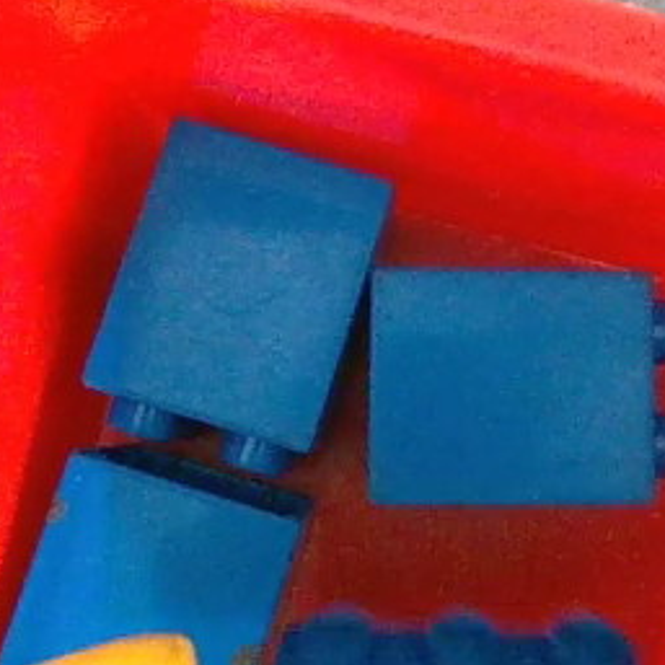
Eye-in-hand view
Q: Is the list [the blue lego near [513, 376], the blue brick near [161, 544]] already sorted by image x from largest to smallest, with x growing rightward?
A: yes
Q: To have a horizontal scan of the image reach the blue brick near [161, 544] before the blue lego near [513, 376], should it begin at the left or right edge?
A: left
